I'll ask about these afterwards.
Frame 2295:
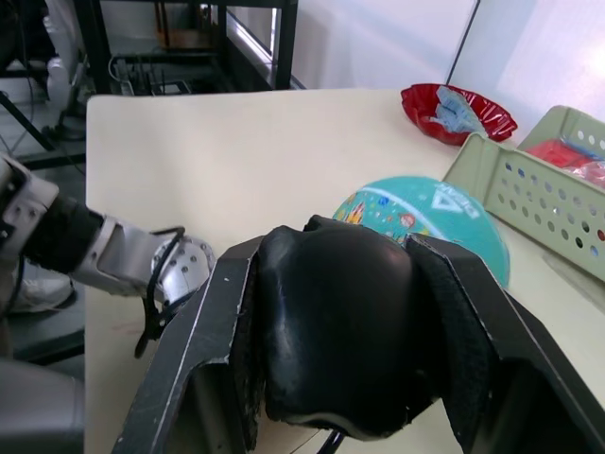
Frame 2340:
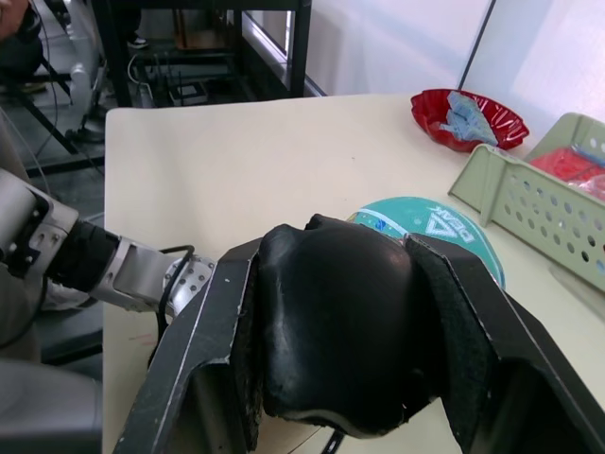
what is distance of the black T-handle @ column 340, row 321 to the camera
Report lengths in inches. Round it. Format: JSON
{"value_in": 3}

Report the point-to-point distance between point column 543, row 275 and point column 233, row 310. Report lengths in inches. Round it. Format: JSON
{"value_in": 21}

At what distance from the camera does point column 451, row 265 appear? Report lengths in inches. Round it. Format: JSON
{"value_in": 3}

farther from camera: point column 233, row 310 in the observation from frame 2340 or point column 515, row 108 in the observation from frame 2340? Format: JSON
{"value": "point column 515, row 108 in the observation from frame 2340"}

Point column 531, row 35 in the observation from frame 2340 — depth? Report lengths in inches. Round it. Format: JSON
{"value_in": 30}

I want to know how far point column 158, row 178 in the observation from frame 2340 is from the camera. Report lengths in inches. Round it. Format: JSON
{"value_in": 23}

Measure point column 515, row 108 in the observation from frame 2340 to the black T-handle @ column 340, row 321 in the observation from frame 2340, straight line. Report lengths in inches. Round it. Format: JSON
{"value_in": 36}

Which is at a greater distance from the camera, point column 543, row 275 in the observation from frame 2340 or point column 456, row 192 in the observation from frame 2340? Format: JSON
{"value": "point column 456, row 192 in the observation from frame 2340"}

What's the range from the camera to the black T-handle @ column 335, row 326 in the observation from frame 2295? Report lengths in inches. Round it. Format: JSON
{"value_in": 3}

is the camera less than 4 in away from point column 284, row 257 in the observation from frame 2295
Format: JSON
{"value": true}

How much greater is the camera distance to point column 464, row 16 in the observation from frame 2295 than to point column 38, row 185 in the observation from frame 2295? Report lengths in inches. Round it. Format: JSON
{"value_in": 25}

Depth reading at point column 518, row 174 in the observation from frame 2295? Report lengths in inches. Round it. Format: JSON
{"value_in": 19}

